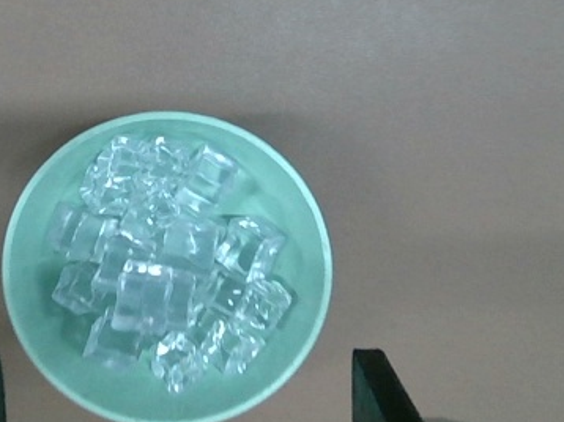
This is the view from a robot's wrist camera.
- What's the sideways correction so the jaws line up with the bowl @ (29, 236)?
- 2.7 in left, more or less.
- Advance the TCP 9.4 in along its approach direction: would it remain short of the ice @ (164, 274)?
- No
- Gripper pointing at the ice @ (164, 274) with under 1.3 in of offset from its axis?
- Yes
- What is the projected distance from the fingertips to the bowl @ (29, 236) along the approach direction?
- Around 3.7 in to go.
